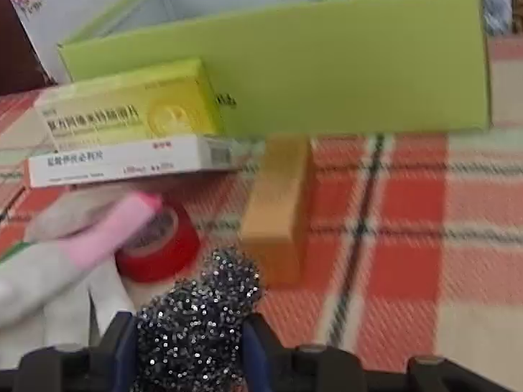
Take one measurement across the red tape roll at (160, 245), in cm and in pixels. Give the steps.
Physical span ~ 4.5 cm
Edges: (131, 280), (192, 221)
Apparent span = sqrt((192 - 131)**2 + (280 - 221)**2) = 85 px
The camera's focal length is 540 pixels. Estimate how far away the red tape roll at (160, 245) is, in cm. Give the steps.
Depth = focal length * physical span / apparent span = 540 * 4.5 / 85 = 28.6 cm
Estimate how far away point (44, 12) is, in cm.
54.2
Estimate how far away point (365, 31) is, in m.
0.269
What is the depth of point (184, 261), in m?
0.278
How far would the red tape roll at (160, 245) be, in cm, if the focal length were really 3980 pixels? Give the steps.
Depth = focal length * physical span / apparent span = 3980 * 4.5 / 85 = 210.7 cm
